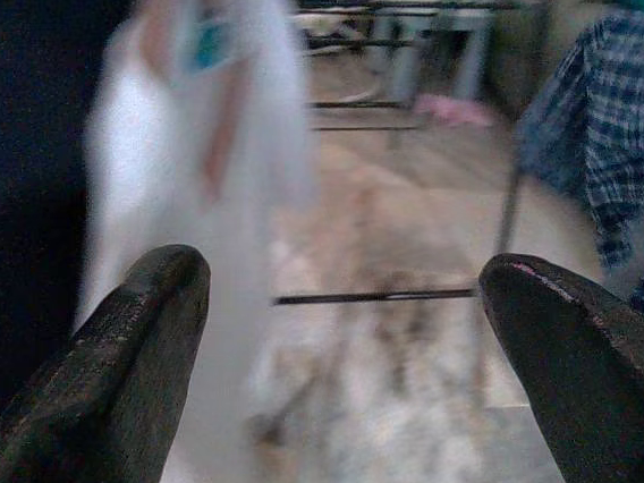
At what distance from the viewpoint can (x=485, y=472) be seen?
0.758 m

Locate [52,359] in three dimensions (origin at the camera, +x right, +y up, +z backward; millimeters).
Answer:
(-37, -16, -62)

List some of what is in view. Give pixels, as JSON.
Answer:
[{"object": "white garment", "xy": [184, 181]}]

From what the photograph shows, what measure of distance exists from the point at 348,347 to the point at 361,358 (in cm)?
3.3

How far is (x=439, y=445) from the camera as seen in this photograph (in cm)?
78.4

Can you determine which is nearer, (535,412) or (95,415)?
(95,415)

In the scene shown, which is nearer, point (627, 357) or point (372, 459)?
point (627, 357)

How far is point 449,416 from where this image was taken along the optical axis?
81.9cm

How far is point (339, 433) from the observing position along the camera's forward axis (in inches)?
31.15

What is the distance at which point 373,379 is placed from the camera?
0.859 m

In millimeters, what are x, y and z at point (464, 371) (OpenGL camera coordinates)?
(276, -252, -879)

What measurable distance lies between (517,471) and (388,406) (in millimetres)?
237

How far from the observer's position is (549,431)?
7.9 cm

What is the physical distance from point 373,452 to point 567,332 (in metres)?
0.779

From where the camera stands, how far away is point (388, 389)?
84.7 cm

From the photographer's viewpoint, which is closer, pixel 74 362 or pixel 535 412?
pixel 74 362

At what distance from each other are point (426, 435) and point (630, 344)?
2.665 ft

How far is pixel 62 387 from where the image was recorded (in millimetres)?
57
